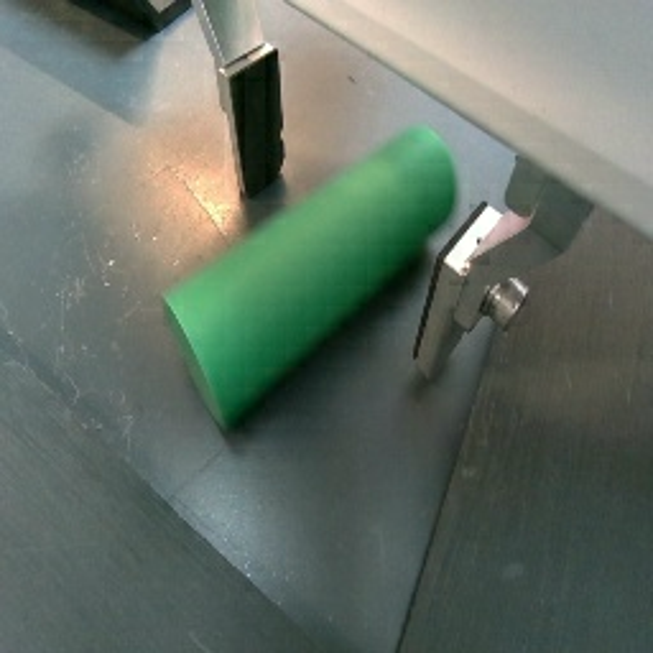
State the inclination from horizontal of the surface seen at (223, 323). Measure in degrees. 15°
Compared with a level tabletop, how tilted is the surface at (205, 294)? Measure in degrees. 16°
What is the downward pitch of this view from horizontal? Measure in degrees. 56°
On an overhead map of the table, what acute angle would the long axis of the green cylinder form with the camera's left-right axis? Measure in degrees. 33°
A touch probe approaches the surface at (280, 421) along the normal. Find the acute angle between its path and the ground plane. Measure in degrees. 90°
